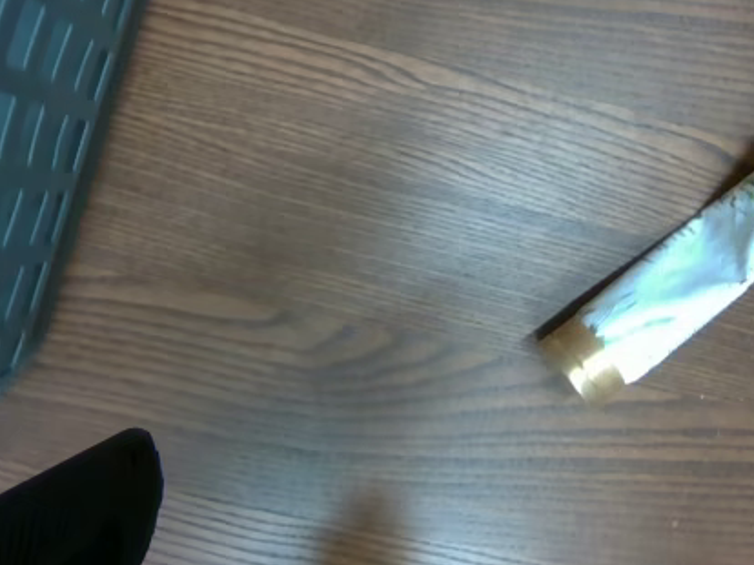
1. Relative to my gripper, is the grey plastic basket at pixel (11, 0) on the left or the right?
Left, judging by the image.
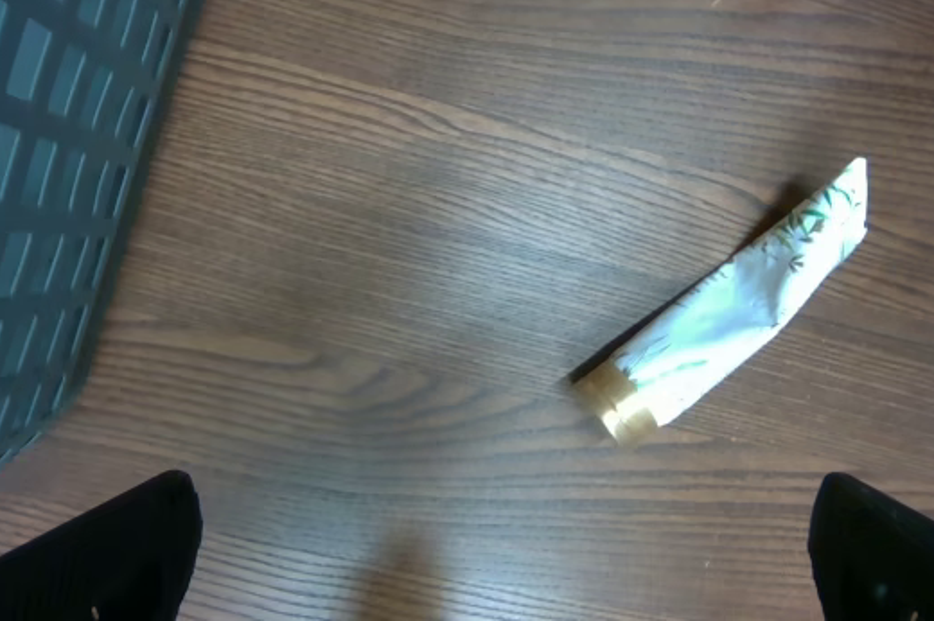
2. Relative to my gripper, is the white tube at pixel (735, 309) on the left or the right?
Right, judging by the image.
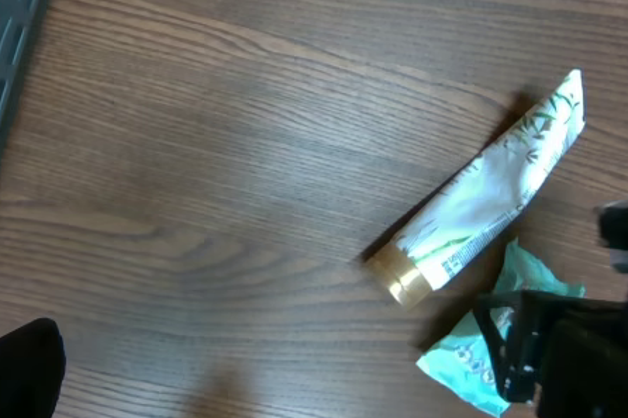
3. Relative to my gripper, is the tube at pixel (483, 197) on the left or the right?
Right, judging by the image.
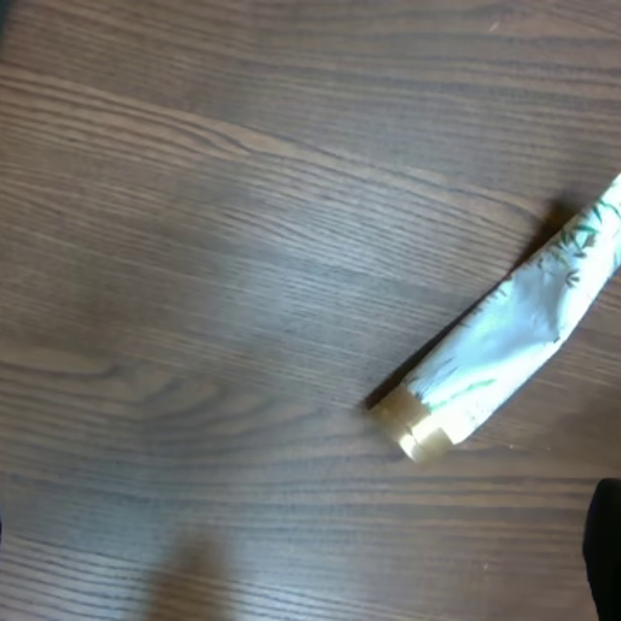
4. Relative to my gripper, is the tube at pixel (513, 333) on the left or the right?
Right, judging by the image.
